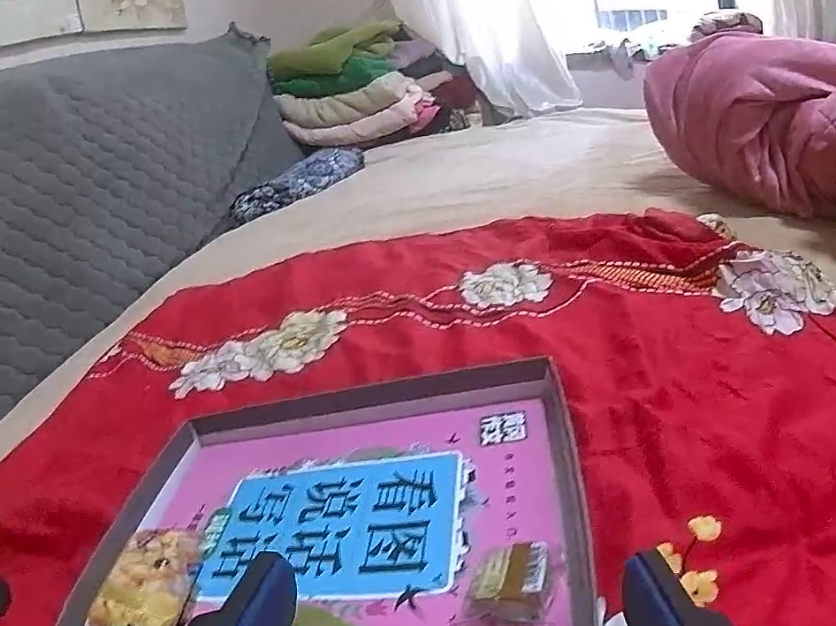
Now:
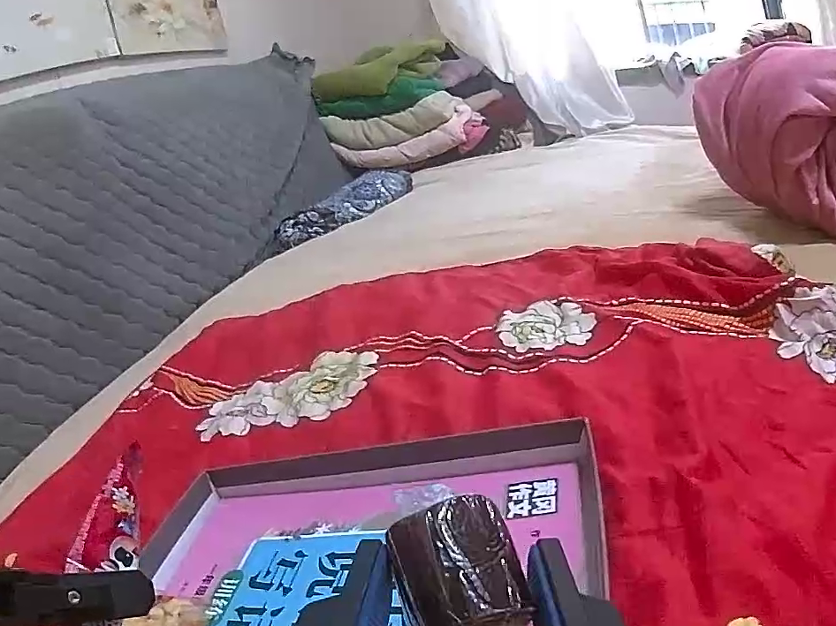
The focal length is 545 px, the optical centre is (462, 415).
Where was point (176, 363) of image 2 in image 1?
[143, 329]
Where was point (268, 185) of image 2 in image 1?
[223, 162]
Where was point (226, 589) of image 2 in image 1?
[217, 524]
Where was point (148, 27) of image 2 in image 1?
[111, 4]
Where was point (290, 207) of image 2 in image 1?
[245, 183]
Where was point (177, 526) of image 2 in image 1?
[160, 475]
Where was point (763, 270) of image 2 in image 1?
[707, 237]
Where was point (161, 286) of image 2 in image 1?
[123, 260]
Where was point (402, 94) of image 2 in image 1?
[356, 73]
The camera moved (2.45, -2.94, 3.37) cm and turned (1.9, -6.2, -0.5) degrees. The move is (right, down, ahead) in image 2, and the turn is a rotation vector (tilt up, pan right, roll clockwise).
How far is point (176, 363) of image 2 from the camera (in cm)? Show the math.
Match in image 1: (143, 329)
Lens distortion: too large to triangulate
Estimated depth ≈ 69.1 cm
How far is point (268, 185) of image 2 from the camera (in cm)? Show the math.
Match in image 1: (223, 162)
Lens distortion: too large to triangulate
Estimated depth ≈ 133.0 cm
